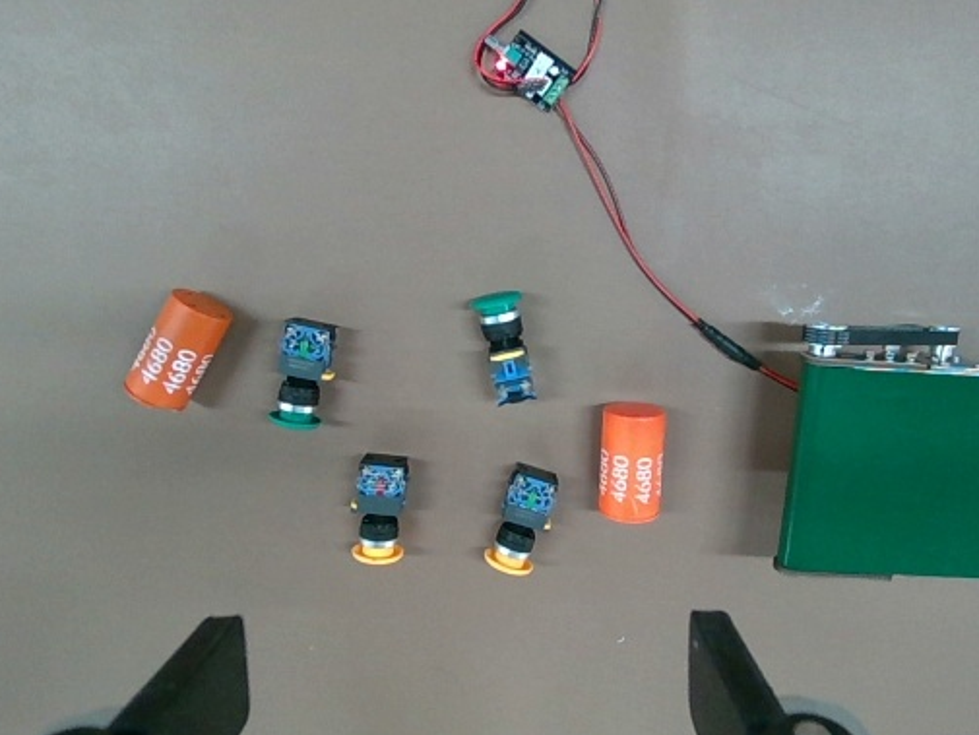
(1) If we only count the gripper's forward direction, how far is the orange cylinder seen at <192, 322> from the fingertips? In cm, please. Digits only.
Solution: 36.1
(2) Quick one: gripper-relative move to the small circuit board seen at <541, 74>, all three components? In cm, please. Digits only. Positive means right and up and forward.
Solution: (+2.5, +21.9, +38.0)
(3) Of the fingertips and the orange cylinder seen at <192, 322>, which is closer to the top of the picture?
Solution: the orange cylinder seen at <192, 322>
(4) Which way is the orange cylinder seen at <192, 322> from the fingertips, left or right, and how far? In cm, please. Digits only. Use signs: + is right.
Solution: -21.7
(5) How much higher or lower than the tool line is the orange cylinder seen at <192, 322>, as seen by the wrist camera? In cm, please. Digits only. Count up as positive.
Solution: +4.7
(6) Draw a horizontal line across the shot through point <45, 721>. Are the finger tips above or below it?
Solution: above
